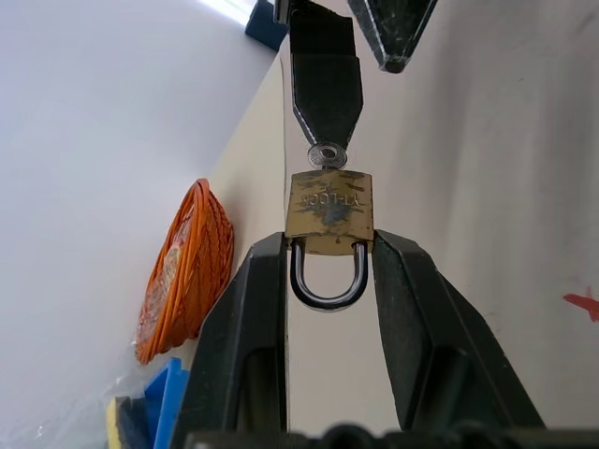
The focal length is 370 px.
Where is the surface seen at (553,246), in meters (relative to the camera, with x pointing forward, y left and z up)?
(0.147, -0.102, -0.008)

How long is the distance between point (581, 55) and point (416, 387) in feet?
0.57

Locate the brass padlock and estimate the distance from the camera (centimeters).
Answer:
(330, 211), 9.4 centimeters

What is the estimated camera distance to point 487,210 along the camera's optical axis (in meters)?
0.18

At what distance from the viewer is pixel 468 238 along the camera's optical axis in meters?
0.18

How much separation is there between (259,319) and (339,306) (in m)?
0.04

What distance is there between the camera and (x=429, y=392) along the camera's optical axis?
65mm

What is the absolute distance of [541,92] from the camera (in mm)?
173

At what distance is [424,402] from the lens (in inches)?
2.60

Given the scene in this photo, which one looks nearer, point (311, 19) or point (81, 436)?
point (311, 19)

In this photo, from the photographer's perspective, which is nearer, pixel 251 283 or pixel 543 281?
pixel 251 283

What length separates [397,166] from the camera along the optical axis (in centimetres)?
25.2

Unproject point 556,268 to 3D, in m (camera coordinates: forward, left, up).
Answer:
(0.143, -0.101, -0.017)

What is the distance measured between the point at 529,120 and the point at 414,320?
154 mm

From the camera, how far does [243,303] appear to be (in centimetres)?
6.7

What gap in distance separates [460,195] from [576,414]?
10.8 cm

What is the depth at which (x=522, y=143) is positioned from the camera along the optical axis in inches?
6.80

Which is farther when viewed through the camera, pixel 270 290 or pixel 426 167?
pixel 426 167
